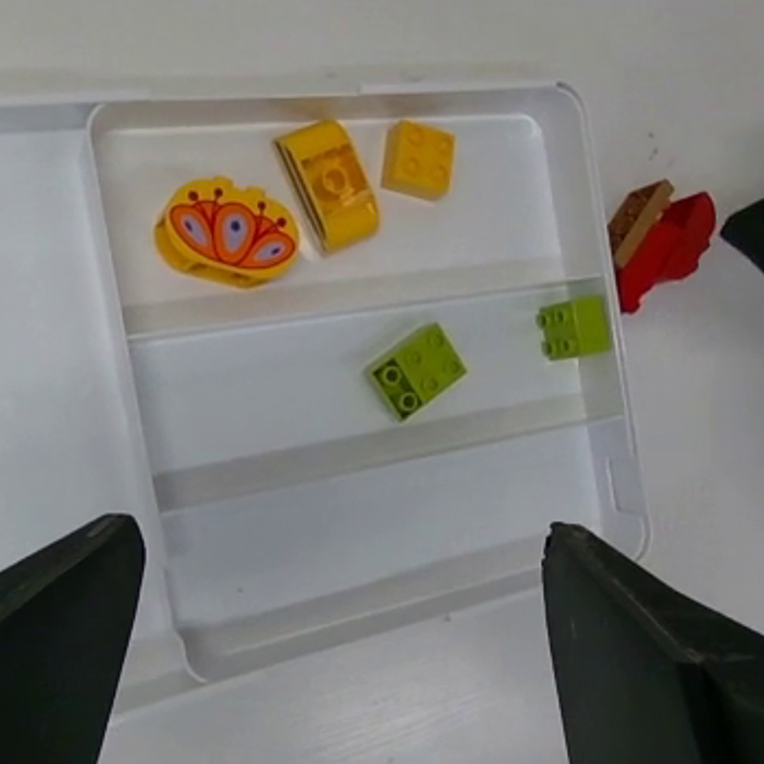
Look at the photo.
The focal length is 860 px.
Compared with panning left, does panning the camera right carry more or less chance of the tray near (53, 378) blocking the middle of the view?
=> Less.
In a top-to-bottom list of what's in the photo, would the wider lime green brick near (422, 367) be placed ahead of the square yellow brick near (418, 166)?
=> No.
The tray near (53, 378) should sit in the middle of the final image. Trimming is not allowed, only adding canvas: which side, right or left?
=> Left.
